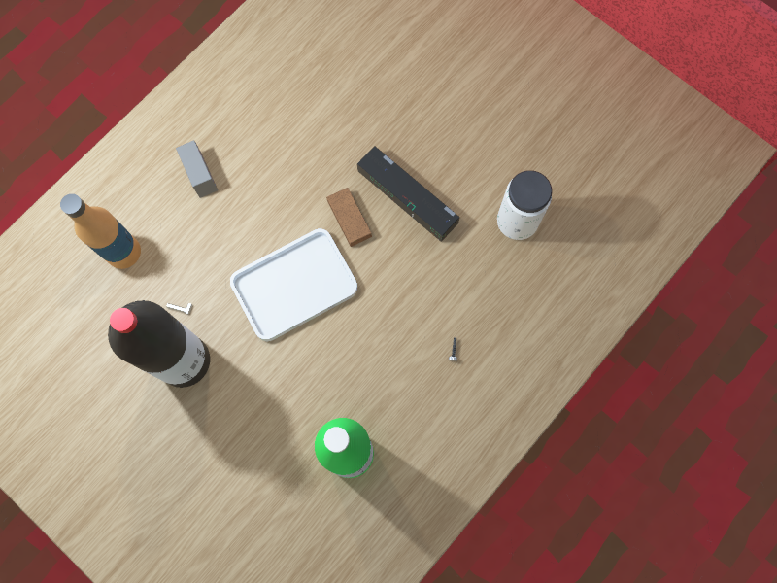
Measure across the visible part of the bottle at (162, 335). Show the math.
Physical size ≈ 8.3 cm
Opposite edges: (144, 370), (172, 317)
Size in the image = √((172 − 144)² + (370 − 317)²) = 60 px
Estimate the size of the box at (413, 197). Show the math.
Physical size ≈ 19.4 cm
Opposite edges: (364, 156), (451, 230)
Size in the image = √((451 − 364)² + (230 − 156)²) = 114 px
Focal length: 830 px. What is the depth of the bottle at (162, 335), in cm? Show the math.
Depth = focal length × physical size / size in the image = 830 × 8.3 / 60 = 114.8 cm
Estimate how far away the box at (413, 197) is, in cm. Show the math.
Depth = focal length × physical size / size in the image = 830 × 19.4 / 114 = 141.2 cm
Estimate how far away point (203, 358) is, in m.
1.300
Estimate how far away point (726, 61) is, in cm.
134.7
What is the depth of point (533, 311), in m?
1.361
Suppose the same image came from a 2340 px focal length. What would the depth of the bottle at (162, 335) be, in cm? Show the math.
Depth = focal length × physical size / size in the image = 2340 × 8.3 / 60 = 323.7 cm
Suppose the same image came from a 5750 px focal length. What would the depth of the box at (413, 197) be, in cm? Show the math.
Depth = focal length × physical size / size in the image = 5750 × 19.4 / 114 = 978.5 cm
